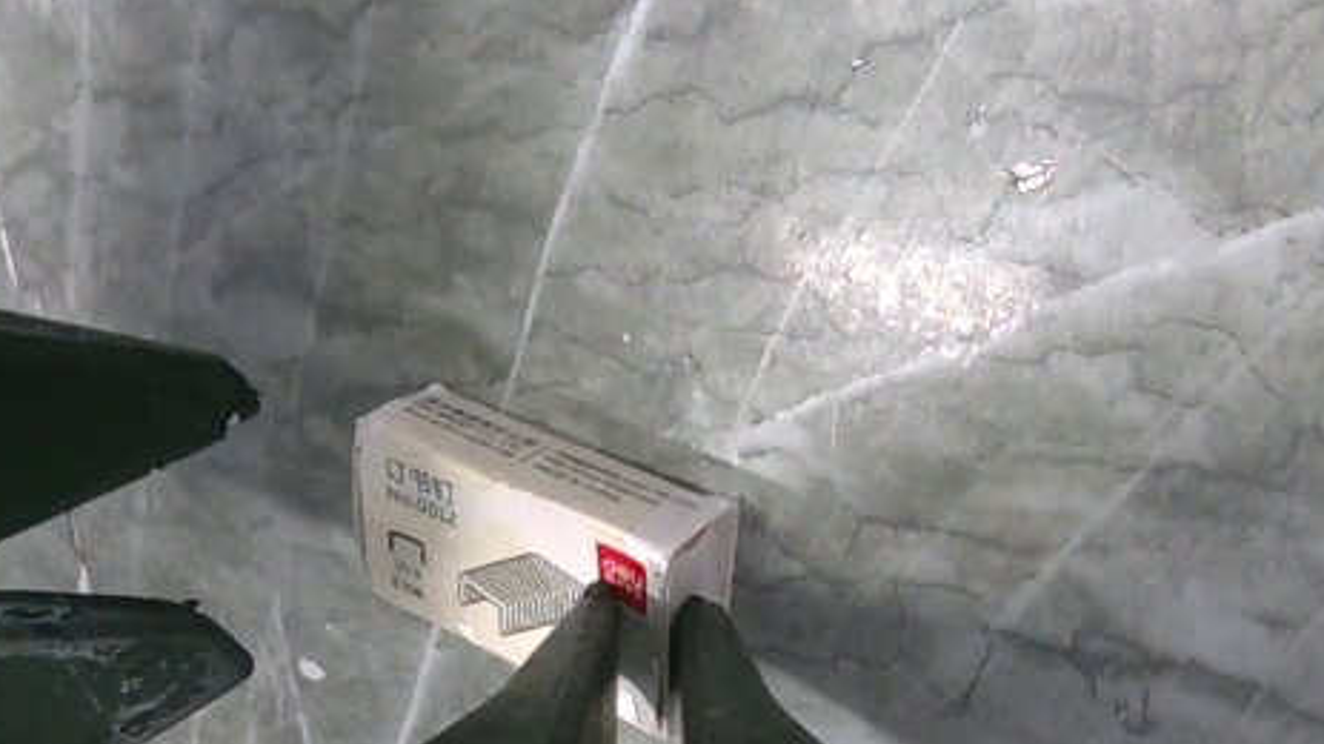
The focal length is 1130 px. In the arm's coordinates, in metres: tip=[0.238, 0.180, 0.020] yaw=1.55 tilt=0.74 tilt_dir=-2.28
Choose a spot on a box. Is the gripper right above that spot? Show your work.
Box: pixel (493, 519)
Going straight down, the gripper lands at: (695, 594)
Error right in the picture ≈ -0.021 m
Error up in the picture ≈ 0.012 m
Picture right, in the arm's axes = (cos(yaw), sin(yaw)) = (cos(1.55), sin(1.55)) = (0.021, 1.000)
Picture up, in the arm's axes = (-sin(yaw), cos(yaw)) = (-1.000, 0.021)
Move = error right · picture right + error up · picture up = -0.021 · (0.021, 1.000) + 0.012 · (-1.000, 0.021) = (-0.012, -0.021) m
New position = tip + move = (0.238, 0.180) + (-0.012, -0.021) = (0.226, 0.159) m
Length of the move = √((-0.012)² + (-0.021)²) = 0.024 m
Lined up (within 0.02 m)? 0.024 ≥ 0.02, so no
